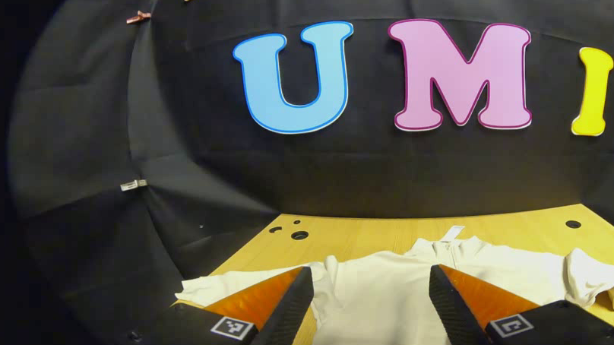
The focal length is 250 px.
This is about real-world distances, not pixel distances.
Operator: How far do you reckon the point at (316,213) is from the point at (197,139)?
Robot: distance from the point at (316,213) to the point at (197,139) is roughly 506 mm
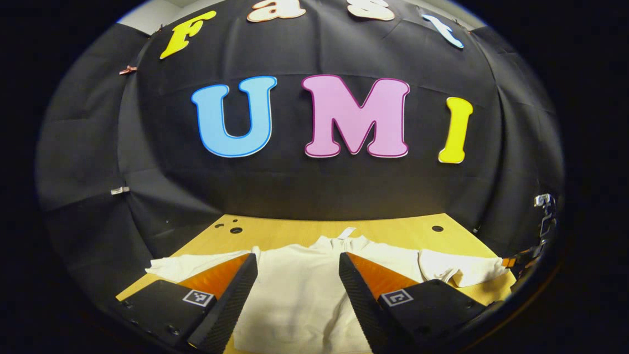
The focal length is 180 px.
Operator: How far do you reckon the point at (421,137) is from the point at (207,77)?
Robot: distance from the point at (421,137) to the point at (207,77) is roughly 835 mm
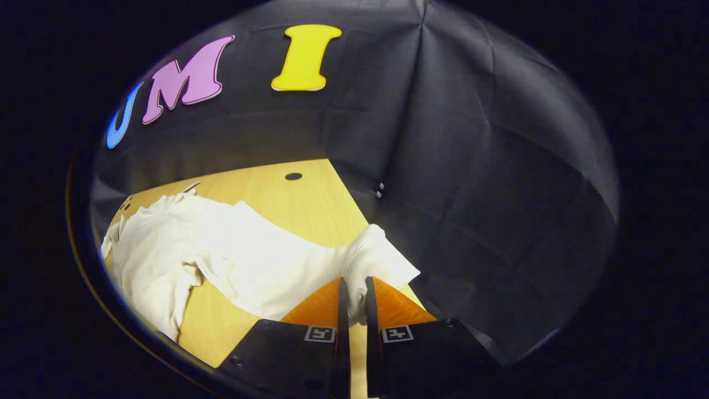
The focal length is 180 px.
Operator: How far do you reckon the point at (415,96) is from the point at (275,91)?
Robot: distance from the point at (415,96) to the point at (275,91) is roughly 453 mm
